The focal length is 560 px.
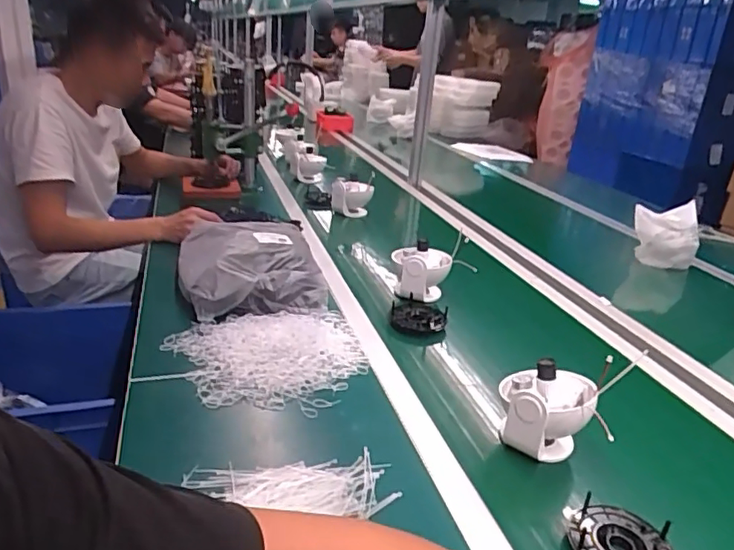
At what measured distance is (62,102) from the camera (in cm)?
115.6

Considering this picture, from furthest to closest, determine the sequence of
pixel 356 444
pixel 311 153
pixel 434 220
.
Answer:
pixel 311 153
pixel 434 220
pixel 356 444

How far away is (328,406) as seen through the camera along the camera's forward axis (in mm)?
752

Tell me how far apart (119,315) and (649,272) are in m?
1.269

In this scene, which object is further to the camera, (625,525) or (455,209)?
(455,209)

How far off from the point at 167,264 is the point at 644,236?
1101 mm

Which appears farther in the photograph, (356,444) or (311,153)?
(311,153)

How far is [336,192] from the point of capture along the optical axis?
1495 millimetres

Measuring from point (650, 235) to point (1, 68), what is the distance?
94.66 inches

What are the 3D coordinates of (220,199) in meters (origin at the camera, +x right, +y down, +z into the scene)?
(-0.382, -0.196, 1.470)

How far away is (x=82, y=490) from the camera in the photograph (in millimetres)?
258

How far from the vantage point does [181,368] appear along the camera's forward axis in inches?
31.79

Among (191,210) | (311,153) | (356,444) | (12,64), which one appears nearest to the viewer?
(356,444)

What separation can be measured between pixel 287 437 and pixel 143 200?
1483 mm

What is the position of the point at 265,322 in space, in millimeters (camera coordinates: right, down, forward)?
(-162, 75, 901)

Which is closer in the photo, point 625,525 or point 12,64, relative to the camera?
point 625,525

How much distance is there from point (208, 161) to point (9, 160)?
0.453 meters

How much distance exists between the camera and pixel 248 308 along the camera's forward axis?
0.959 metres

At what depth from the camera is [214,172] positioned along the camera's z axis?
1484 mm

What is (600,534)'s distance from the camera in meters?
0.582

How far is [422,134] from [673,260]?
1.364 m

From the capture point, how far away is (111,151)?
1.380 m

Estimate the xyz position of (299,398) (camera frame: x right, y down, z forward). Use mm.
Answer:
(-91, 167, 762)
